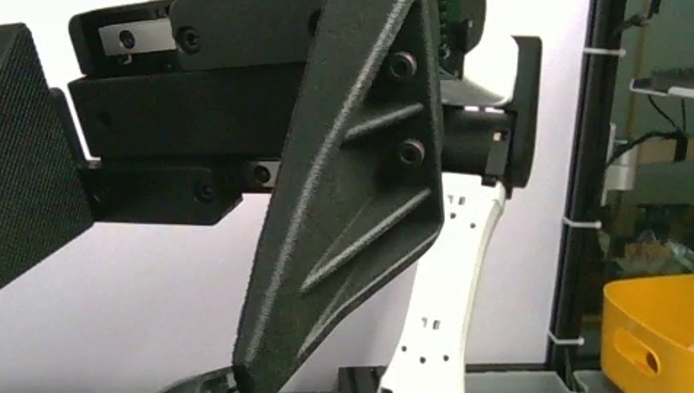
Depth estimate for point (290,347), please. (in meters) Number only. 0.119
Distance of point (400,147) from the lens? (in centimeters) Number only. 15.3
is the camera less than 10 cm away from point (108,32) nope
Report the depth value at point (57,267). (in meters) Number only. 0.751
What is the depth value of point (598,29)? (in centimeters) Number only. 72.7
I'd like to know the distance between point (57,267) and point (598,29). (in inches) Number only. 27.1
